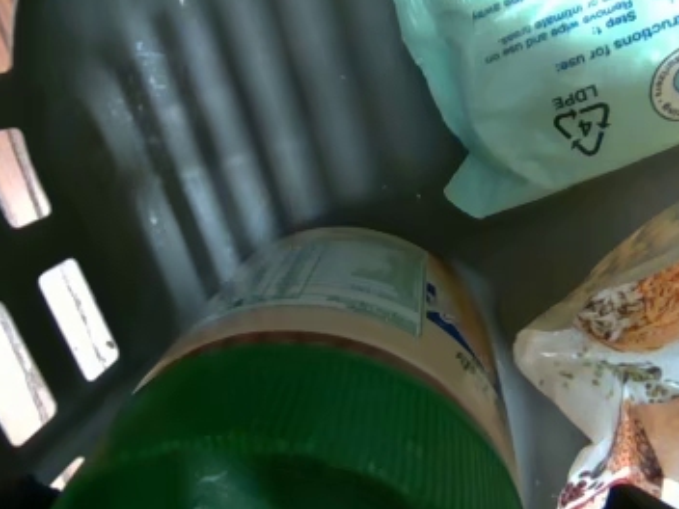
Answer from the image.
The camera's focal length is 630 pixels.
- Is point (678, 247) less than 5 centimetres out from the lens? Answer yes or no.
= No.
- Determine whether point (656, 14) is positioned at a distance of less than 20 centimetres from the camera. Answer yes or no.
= Yes.
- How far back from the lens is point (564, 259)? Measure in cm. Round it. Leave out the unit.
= 14
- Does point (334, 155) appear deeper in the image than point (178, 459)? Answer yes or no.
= Yes.
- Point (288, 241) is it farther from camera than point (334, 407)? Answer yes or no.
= Yes.
